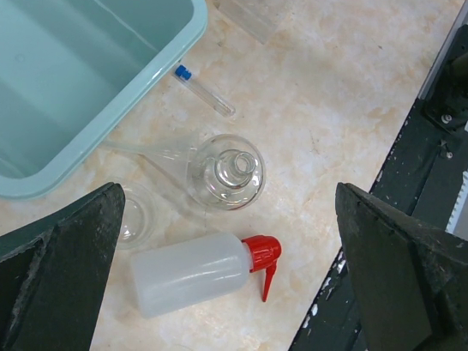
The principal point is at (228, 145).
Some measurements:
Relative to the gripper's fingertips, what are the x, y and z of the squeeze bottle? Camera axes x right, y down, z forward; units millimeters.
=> (-38, 96, 184)
